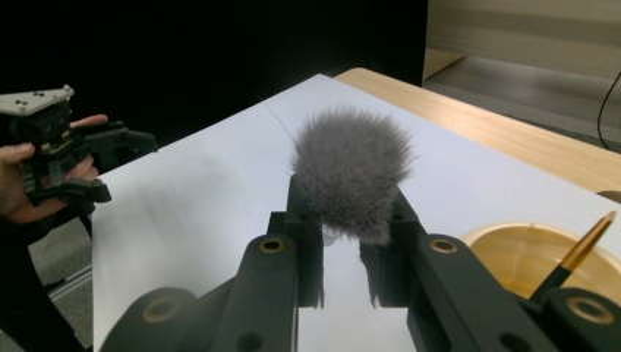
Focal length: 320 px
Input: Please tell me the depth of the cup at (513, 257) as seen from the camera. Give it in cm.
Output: 20.9 cm
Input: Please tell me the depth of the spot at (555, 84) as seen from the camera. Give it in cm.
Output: 159.2 cm
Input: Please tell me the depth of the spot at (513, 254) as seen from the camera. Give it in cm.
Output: 20.8 cm
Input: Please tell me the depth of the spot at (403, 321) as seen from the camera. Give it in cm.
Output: 26.8 cm
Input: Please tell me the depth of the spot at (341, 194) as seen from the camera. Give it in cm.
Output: 7.5 cm
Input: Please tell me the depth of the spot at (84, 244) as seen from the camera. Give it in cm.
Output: 150.7 cm
